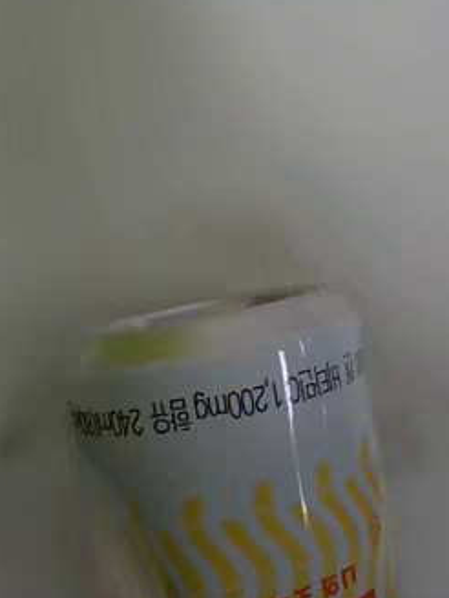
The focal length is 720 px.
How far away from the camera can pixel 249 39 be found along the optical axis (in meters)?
0.150

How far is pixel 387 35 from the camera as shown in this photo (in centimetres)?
15.1

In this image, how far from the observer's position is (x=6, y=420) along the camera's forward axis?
0.152m

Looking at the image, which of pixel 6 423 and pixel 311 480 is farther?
pixel 6 423

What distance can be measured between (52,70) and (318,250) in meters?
0.068

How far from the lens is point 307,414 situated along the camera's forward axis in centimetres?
10.4

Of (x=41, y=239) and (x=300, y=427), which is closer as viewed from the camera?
(x=300, y=427)

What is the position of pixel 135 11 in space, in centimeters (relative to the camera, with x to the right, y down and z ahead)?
(-1.9, -6.1, 14.9)

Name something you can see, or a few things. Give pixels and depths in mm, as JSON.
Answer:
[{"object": "white-and-orange container", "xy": [265, 549], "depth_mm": 101}]

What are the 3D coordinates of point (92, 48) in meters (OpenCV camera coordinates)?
(-0.028, -0.053, 0.149)

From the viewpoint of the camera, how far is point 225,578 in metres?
0.101

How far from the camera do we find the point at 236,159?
0.151 meters

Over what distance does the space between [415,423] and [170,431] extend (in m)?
0.074

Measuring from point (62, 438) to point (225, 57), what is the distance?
0.286 ft

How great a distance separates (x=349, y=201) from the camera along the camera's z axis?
153 mm

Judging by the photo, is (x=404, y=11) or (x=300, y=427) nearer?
(x=300, y=427)

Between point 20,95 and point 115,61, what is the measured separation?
0.83 inches

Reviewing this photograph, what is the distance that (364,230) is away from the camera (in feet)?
0.503
